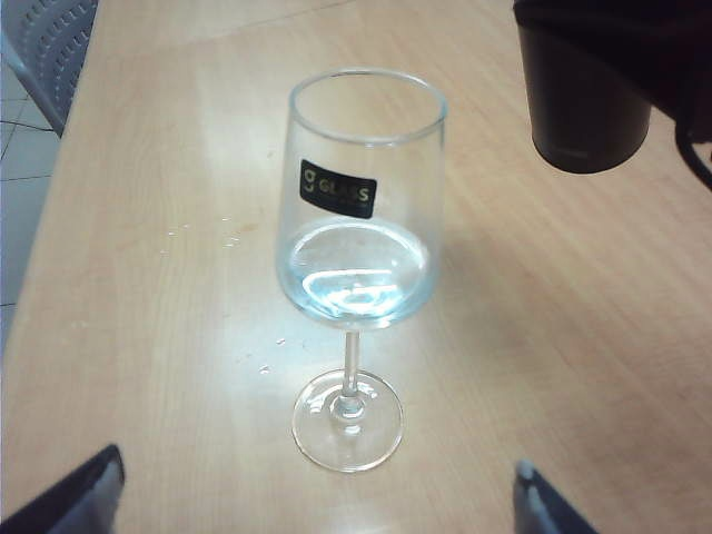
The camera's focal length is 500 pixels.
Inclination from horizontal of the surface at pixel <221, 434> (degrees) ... 0 degrees
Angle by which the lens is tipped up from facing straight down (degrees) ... 47 degrees
